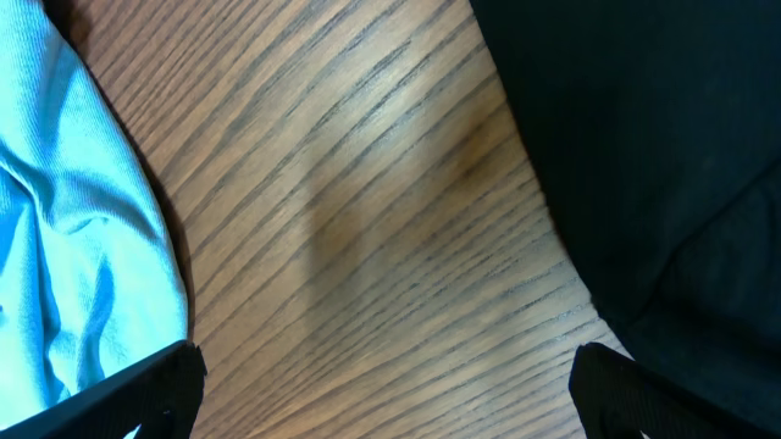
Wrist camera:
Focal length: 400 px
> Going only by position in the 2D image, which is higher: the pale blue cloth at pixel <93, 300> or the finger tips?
the pale blue cloth at pixel <93, 300>
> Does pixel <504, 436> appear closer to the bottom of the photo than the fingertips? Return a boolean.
true
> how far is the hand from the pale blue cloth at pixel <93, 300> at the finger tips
16.3 cm
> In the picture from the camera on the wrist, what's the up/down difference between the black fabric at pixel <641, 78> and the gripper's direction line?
5.9 cm up
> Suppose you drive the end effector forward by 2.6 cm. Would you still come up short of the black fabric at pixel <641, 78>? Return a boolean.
true
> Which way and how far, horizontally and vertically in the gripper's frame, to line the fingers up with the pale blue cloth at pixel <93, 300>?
13.7 cm left and 4.0 cm down
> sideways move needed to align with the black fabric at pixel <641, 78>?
8.2 cm right
